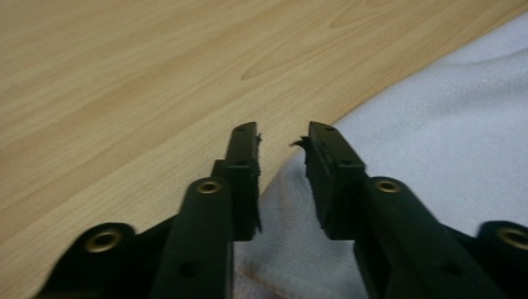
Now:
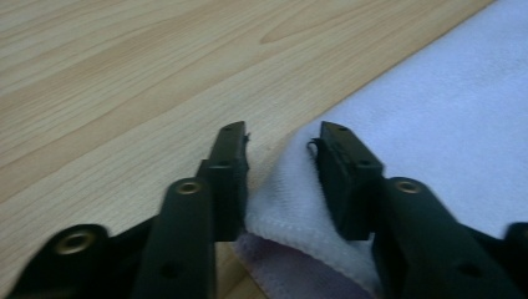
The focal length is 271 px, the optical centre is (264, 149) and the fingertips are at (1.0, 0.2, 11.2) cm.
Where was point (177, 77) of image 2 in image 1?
[168, 114]
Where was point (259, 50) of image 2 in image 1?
[240, 86]
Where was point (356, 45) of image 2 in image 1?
[327, 76]
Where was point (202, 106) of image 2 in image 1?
[190, 138]
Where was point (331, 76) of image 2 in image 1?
[304, 105]
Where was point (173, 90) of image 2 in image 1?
[165, 125]
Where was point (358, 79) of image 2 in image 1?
[328, 106]
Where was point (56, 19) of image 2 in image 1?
[65, 69]
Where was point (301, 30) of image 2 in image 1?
[278, 65]
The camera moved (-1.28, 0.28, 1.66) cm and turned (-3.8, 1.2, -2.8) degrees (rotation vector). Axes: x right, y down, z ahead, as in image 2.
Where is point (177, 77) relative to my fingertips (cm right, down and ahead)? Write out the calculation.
Same point in image 1: (168, 114)
Lens distortion: small
Without the rotation = (168, 114) rotated by (3.8, -1.2, 2.8) degrees = (163, 90)
Disparity in x = 163 - 177 = -14 px
Pixels from centre = 163 - 264 = -101 px
Depth = (focal length * move right - pixels from centre * move ahead) / disparity = (271 * (-1.28) - (-101) * 1.66) / (-14) = (-346.88 - (-167.66)) / (-14) = -179.22 / (-14) = 12.8 cm
Right of the camera = (x - centre x) * depth / focal length = (177 - 264) * 12.8 / 271 = -4.1 cm
Down from the camera = (y - centre y) * depth / focal length = (77 - 149) * 12.8 / 271 = -3.4 cm
Offset = (right, down, depth) - fingertips = (-4.1, -3.4, 12.8) - (1.0, 0.2, 11.2) = (-5.1, -3.6, 1.6) cm
Between the fingers? no
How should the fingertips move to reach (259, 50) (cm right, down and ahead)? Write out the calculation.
Same point in image 1: (240, 86)
Lens distortion: small
Without the rotation = (240, 86) rotated by (3.8, -1.2, 2.8) degrees = (237, 65)
Disparity in x = 237 - 259 = -22 px
Pixels from centre = 237 - 264 = -27 px
Depth = (focal length * move right - pixels from centre * move ahead) / disparity = (271 * (-1.28) - (-27) * 1.66) / (-22) = (-346.88 - (-44.82)) / (-22) = -302.06 / (-22) = 13.7 cm
Right of the camera = (x - centre x) * depth / focal length = (259 - 264) * 13.7 / 271 = -0.3 cm
Down from the camera = (y - centre y) * depth / focal length = (50 - 149) * 13.7 / 271 = -5.0 cm
Offset = (right, down, depth) - fingertips = (-0.3, -5.0, 13.7) - (1.0, 0.2, 11.2) = (-1.3, -5.2, 2.5) cm
Between the fingers? no
